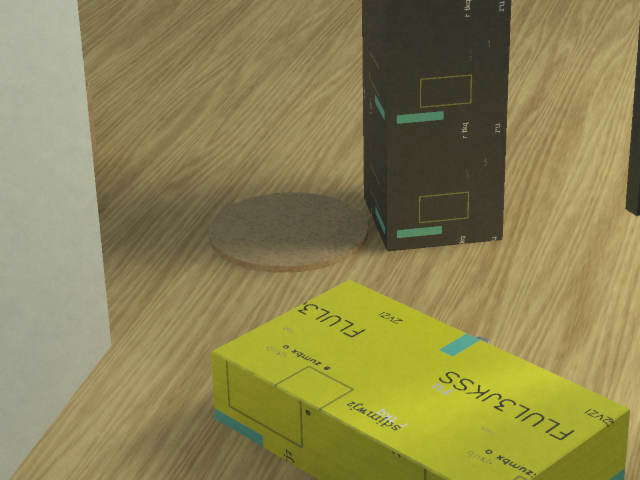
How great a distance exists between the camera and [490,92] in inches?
33.36

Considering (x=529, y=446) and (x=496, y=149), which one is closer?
(x=529, y=446)

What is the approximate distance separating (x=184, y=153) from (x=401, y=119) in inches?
8.15

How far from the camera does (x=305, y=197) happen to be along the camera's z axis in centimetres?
93.7

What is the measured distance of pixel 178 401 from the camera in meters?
0.754

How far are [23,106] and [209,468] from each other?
181 mm

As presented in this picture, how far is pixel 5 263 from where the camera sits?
0.674 metres

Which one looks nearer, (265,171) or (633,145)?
(633,145)

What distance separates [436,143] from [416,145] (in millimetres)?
11

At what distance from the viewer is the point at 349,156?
3.269ft

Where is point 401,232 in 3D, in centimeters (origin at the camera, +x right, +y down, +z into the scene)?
(4.6, -0.4, 87.8)

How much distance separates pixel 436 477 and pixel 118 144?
0.453m

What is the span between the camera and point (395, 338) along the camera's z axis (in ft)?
2.384

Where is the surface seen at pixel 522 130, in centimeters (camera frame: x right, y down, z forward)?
(13.2, -7.2, 102.6)

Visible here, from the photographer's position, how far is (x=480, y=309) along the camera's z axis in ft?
2.705

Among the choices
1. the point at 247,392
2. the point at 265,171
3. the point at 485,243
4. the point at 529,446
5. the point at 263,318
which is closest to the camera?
the point at 529,446

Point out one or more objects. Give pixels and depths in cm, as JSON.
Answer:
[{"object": "coaster", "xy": [288, 232], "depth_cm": 89.8}]

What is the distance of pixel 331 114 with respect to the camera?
3.465 ft
